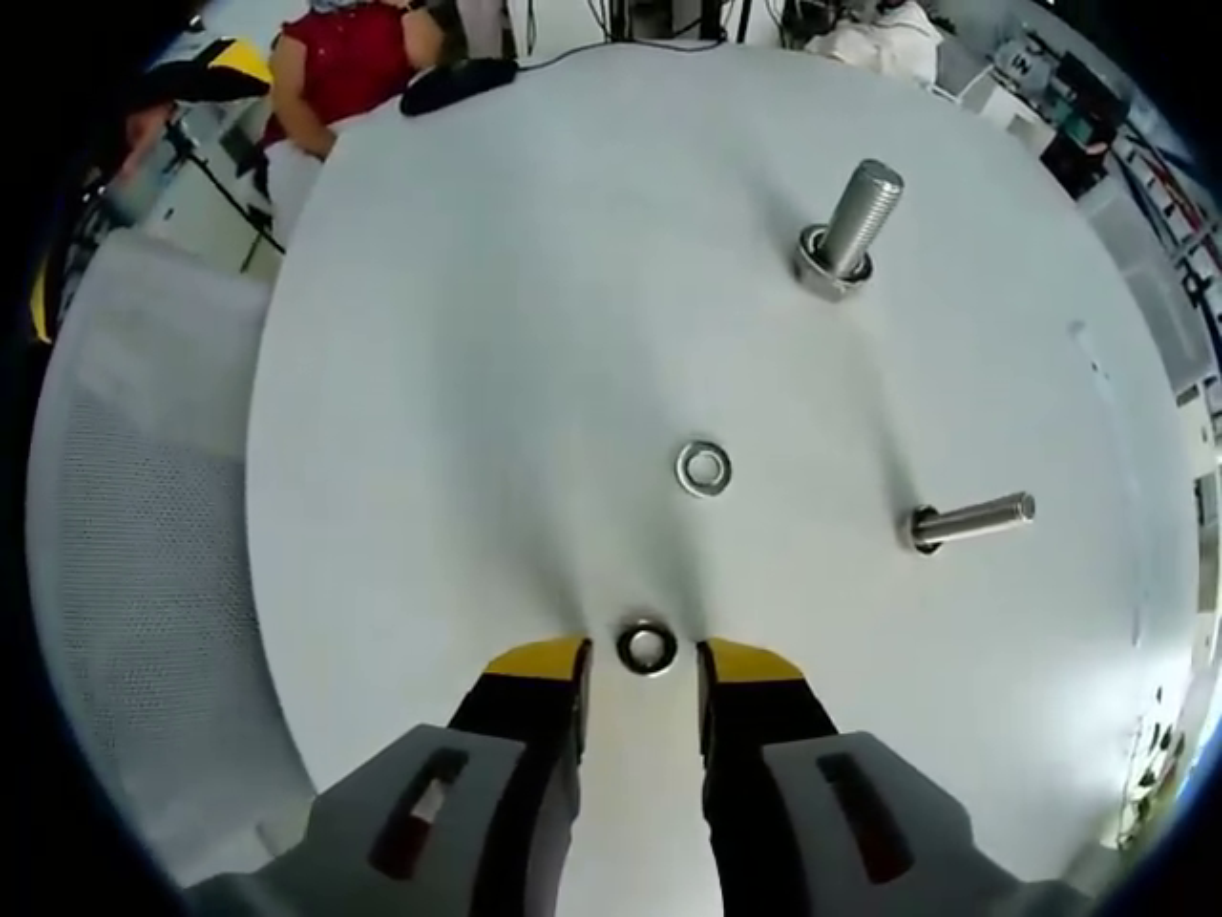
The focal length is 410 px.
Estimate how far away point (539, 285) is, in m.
0.160
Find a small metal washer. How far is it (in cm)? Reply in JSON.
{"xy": [697, 449], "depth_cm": 14.1}
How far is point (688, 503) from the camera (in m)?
0.137
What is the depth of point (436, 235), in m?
0.172
